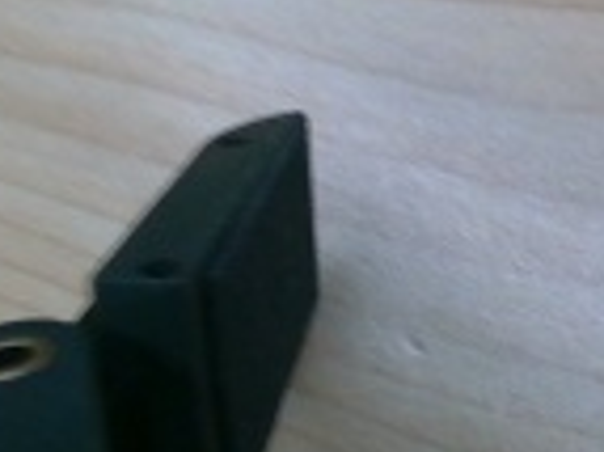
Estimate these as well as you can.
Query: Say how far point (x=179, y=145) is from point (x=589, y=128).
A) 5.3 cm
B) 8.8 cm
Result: A
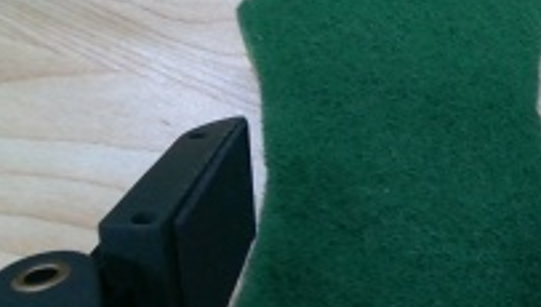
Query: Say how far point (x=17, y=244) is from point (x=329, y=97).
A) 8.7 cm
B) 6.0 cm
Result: A
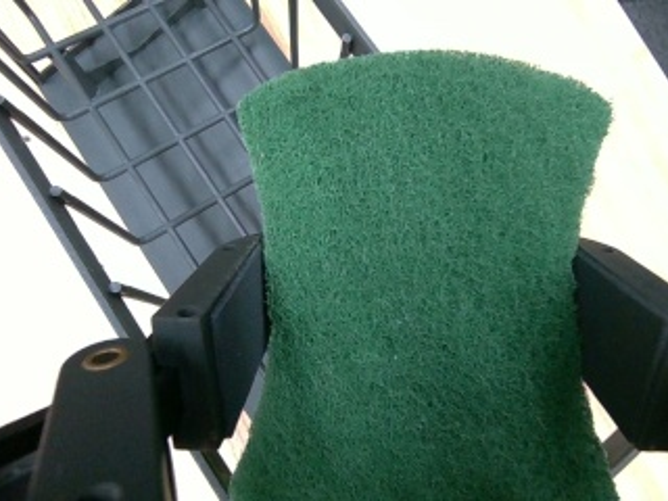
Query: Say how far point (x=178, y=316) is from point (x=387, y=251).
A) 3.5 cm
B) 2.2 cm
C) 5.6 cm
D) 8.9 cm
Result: A
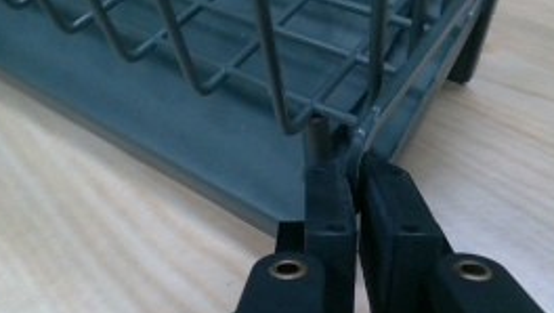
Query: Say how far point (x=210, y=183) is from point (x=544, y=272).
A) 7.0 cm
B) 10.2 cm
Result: B
